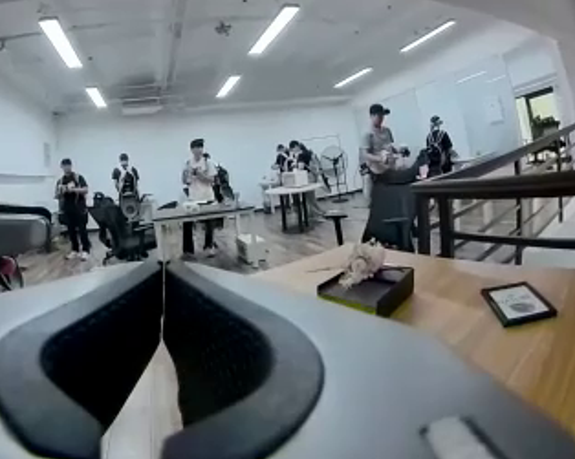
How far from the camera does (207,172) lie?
3.831 meters

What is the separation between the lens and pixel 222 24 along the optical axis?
8.601 feet

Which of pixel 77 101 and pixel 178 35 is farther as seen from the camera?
pixel 77 101

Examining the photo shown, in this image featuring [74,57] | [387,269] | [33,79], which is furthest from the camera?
[33,79]

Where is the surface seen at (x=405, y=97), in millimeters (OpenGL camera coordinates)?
(2912, 2774, -6225)

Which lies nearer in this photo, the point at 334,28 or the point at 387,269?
the point at 387,269

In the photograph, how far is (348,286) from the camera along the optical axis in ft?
3.055

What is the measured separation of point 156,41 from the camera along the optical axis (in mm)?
3312

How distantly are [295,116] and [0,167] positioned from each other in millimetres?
6141

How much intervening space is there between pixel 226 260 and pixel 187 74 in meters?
3.961

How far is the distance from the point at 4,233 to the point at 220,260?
378.7cm

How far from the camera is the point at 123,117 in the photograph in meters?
4.648

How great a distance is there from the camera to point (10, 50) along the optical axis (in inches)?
75.57

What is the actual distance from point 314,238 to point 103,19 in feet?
14.854

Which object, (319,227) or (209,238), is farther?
(319,227)

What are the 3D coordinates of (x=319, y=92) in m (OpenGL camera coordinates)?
(0.954, 3.205, -6.455)

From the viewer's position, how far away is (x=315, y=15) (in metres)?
4.086

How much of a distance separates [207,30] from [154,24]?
980 millimetres

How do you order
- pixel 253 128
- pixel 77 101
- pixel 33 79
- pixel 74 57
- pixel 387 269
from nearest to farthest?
pixel 387 269, pixel 74 57, pixel 33 79, pixel 77 101, pixel 253 128

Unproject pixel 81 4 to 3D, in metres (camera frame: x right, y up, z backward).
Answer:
(-2.246, 2.572, -1.852)

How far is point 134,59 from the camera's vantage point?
12.124 feet

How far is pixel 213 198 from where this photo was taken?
3.944 metres

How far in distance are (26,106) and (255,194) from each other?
5.166 m
